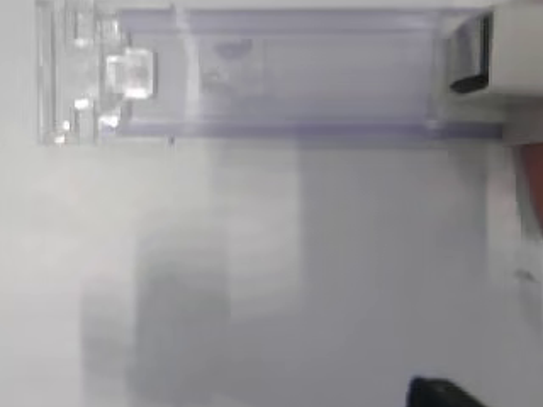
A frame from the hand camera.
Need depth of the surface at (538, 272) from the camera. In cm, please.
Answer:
23.9 centimeters.
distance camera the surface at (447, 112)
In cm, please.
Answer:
23.2 centimeters.
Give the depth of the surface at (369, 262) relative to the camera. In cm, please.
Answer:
23.5 centimeters.
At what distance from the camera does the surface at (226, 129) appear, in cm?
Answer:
22.9 centimeters.
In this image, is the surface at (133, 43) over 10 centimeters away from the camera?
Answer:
Yes.
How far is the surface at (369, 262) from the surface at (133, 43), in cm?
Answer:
8.9 centimeters.
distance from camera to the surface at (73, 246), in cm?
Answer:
22.8 centimeters.
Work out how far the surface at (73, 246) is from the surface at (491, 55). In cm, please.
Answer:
11.8 centimeters.
